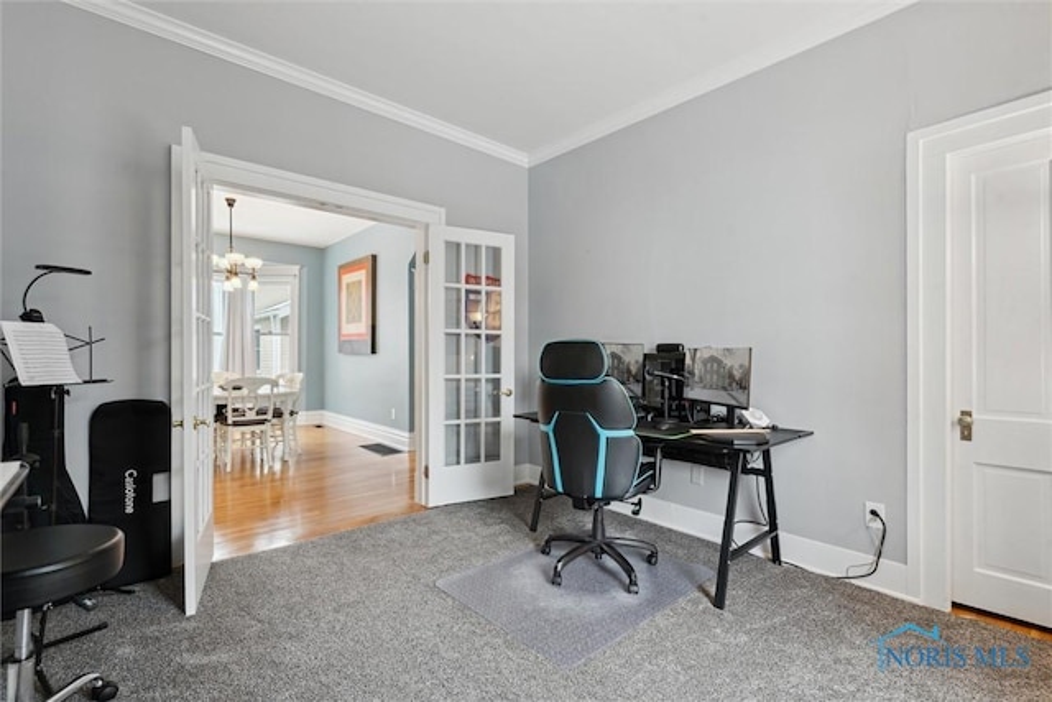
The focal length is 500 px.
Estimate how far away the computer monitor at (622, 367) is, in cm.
349.6
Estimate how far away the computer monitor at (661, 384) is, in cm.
307.0
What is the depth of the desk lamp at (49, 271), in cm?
212.3
